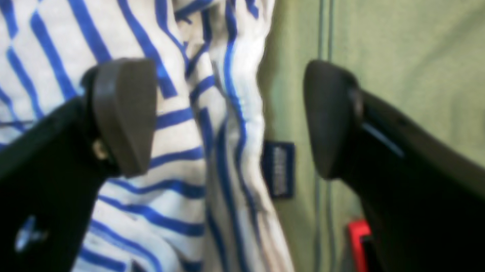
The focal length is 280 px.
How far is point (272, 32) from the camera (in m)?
0.161
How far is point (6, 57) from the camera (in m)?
0.117
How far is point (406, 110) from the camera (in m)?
0.163
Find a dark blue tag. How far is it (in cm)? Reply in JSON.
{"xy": [277, 169], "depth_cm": 15.4}
